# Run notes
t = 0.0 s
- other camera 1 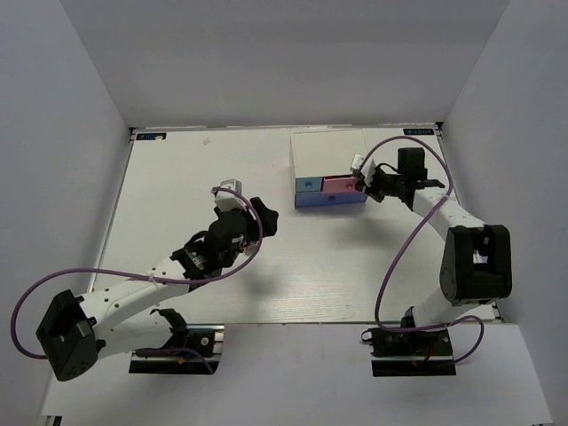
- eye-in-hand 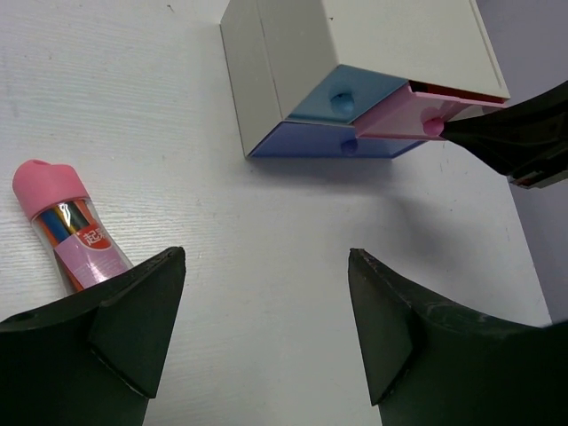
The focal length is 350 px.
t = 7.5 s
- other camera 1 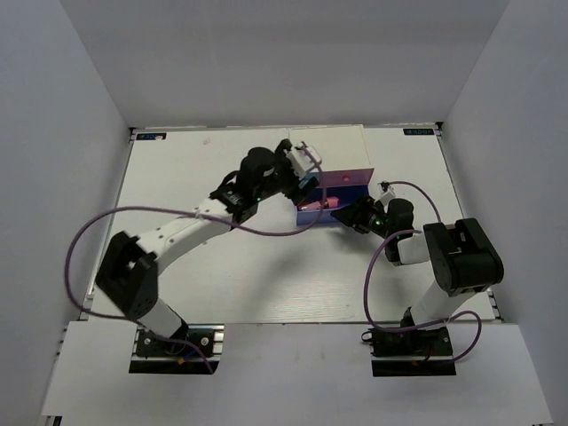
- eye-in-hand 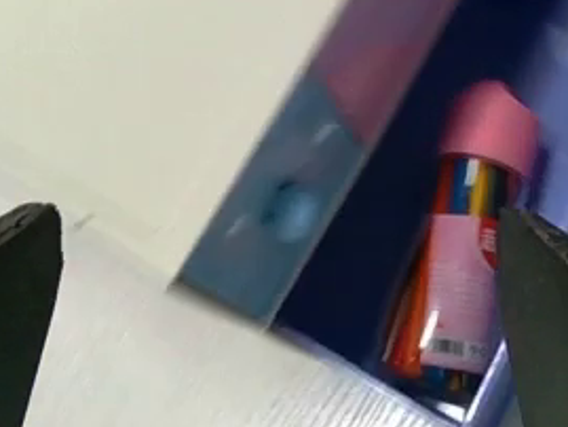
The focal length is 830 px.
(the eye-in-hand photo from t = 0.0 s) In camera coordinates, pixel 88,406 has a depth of 7.7 cm.
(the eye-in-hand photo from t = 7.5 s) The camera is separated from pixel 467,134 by 34.3 cm.
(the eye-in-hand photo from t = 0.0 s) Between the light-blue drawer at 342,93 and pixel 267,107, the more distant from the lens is pixel 267,107.
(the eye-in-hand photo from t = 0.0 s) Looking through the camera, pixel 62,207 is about 24.1 cm away.
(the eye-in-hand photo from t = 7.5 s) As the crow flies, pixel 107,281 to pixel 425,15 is 22.2 cm.
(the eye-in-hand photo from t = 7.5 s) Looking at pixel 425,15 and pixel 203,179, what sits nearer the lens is pixel 203,179.
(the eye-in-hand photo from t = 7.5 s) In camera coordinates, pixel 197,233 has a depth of 24.1 cm.
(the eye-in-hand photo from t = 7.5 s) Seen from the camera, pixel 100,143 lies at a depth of 26.3 cm.
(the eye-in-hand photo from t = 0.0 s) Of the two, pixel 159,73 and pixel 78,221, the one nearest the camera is pixel 78,221.
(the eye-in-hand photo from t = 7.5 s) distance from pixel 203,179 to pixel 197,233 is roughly 1.7 cm
